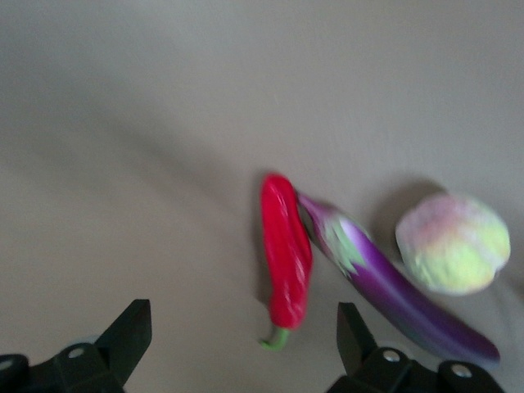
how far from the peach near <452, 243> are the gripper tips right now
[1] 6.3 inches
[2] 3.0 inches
[1]

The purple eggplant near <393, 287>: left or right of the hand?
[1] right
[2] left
[1]

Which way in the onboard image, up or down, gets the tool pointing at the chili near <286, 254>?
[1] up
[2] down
[1]

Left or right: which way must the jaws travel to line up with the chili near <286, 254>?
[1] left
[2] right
[2]

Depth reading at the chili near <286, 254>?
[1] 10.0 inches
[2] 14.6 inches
[1]

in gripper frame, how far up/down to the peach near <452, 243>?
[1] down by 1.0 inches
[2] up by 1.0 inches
[2]

